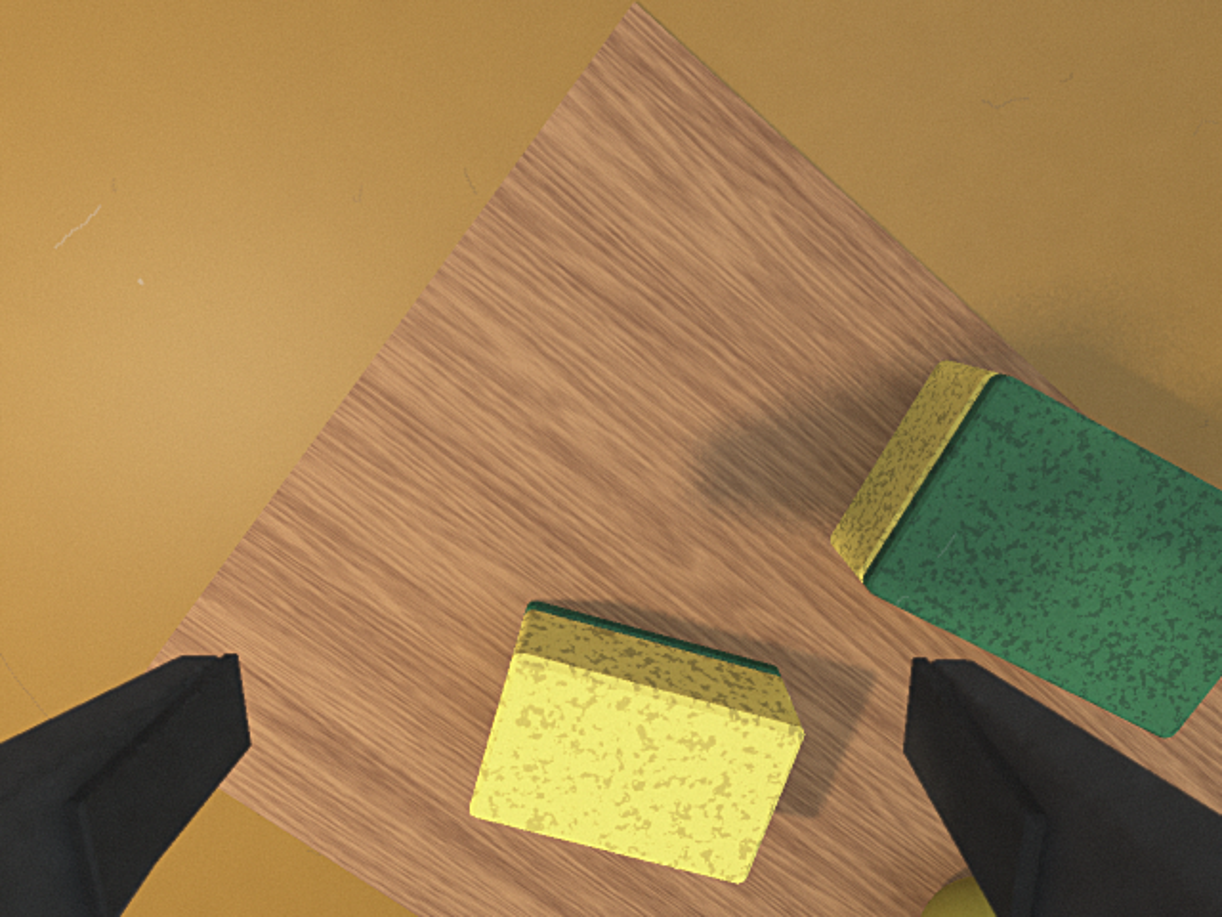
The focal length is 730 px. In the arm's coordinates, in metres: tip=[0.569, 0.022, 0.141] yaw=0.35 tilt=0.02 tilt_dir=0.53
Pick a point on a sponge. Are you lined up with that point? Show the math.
Sponge: at (638, 744)
Where the gripper would land: (593, 494)
Offset right in the image ≈ 0.014 m
Offset up in the image ≈ -0.064 m
Image right, in the arm's axes = (cos(yaw), sin(yaw)) = (cos(0.35), sin(0.35)) = (0.939, 0.343)
Image up, in the arm's axes = (-sin(yaw), cos(yaw)) = (-0.343, 0.939)
Move = offset right × image right + offset up × image up = 0.014 × (0.939, 0.343) + (-0.064) × (-0.343, 0.939) = (0.035, -0.055) m
Target = tip + move = (0.569, 0.022) + (0.035, -0.055) = (0.604, -0.033) m
Length of the move = √(0.035² + (-0.055)²) = 0.065 m
Lined up (within 0.02 m)? 0.065 ≥ 0.02, so no
